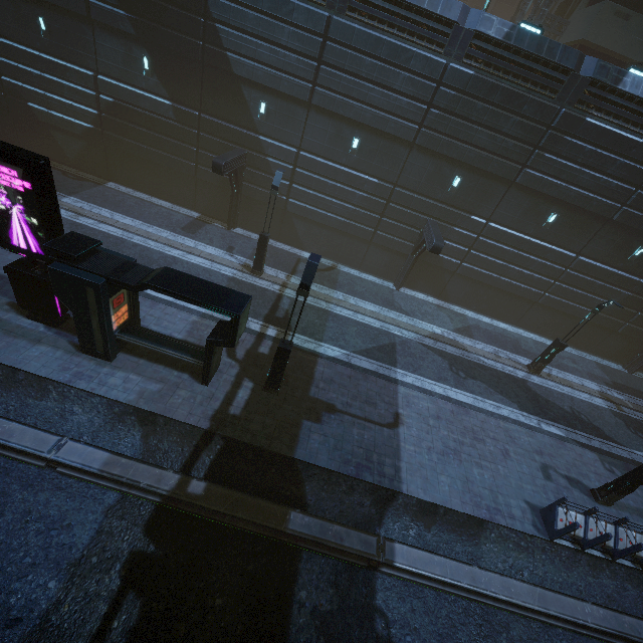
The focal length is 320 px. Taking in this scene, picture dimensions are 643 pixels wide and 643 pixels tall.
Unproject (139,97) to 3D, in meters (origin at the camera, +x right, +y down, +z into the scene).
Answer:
(-10.40, -12.74, 18.33)

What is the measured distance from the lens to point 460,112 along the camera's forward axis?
1638 centimetres

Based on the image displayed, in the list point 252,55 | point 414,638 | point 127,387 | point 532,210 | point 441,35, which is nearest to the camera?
point 414,638

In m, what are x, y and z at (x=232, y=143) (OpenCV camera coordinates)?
(-5.29, -10.62, 19.14)

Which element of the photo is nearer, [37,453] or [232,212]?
[37,453]

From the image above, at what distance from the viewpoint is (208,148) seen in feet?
63.4

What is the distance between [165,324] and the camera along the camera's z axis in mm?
13547

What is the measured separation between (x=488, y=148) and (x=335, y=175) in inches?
328

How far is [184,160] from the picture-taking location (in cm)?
2000

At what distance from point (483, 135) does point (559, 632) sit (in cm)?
2068

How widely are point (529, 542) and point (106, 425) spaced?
15004 mm

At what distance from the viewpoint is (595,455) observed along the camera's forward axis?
15.3 m

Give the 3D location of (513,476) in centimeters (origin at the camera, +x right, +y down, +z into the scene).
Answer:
(774, 624, 1293)

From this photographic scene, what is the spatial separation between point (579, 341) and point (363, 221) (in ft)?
58.8

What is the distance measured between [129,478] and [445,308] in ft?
65.0

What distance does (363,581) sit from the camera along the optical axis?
9.66 m

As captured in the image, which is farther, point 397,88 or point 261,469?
point 397,88

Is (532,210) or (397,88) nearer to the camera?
(397,88)

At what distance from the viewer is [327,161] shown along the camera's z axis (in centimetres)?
1877

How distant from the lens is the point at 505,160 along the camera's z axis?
17.3m

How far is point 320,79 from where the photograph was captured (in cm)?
1652

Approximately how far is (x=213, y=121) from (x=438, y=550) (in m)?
23.0

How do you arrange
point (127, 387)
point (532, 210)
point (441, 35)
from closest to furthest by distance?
1. point (127, 387)
2. point (441, 35)
3. point (532, 210)
